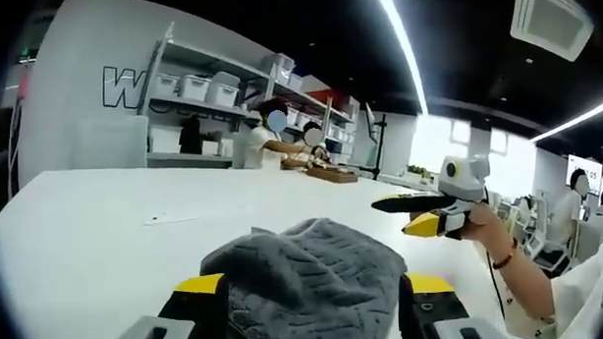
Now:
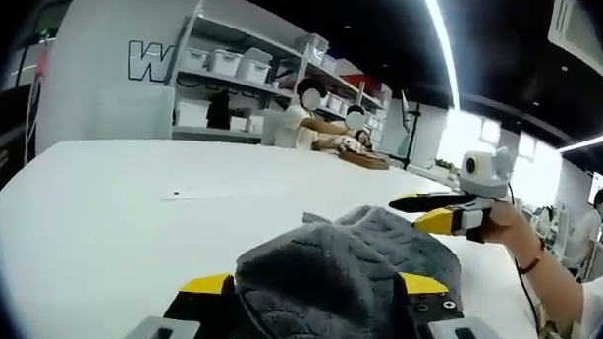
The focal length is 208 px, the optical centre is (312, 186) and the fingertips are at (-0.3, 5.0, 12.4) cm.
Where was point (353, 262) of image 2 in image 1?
[283, 261]
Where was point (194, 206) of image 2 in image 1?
[172, 229]
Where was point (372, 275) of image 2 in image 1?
[302, 271]
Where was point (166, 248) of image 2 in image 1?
[149, 262]
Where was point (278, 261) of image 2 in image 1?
[225, 263]
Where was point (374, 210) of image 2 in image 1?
[319, 221]
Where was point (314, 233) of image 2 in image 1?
[251, 240]
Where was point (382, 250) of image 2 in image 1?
[318, 253]
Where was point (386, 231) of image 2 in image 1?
[327, 238]
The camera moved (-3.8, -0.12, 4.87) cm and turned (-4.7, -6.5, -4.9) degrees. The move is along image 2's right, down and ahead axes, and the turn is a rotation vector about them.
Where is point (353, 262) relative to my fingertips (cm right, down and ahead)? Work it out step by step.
Match in image 1: (283, 261)
Lens distortion: too large to triangulate
Depth by eye ≈ 13.5 cm
Right of the camera ≈ 2.8 cm
Down from the camera ≈ 5.3 cm
From the fingertips = (right, down, depth) - fingertips = (2.8, 5.3, 13.5) - (-0.3, 5.0, 12.4) = (3.1, 0.3, 1.1) cm
Between the fingers? maybe
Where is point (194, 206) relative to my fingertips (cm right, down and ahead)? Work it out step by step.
Match in image 1: (172, 229)
Lens distortion: too large to triangulate
Depth by eye ≈ 28.7 cm
Right of the camera ≈ -18.3 cm
Down from the camera ≈ 3.2 cm
From the fingertips = (right, down, depth) - fingertips = (-18.3, 3.2, 28.7) - (-0.3, 5.0, 12.4) = (-18.0, -1.8, 16.3) cm
Between the fingers? no
